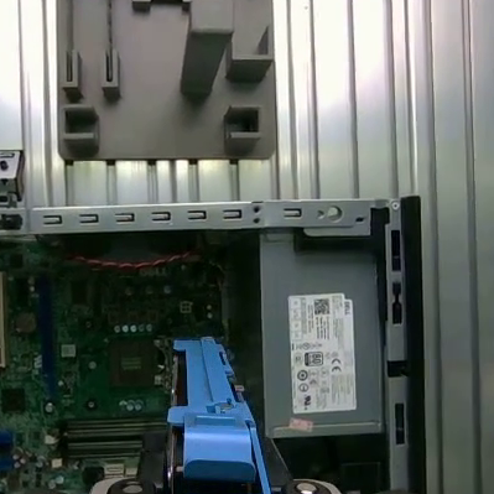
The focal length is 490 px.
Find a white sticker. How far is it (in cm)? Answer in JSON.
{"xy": [321, 318], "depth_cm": 32.1}
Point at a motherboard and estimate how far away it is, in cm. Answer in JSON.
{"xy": [67, 334], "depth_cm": 45.3}
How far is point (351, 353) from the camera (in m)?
0.321
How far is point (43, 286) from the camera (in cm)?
44.9
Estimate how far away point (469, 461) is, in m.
0.492
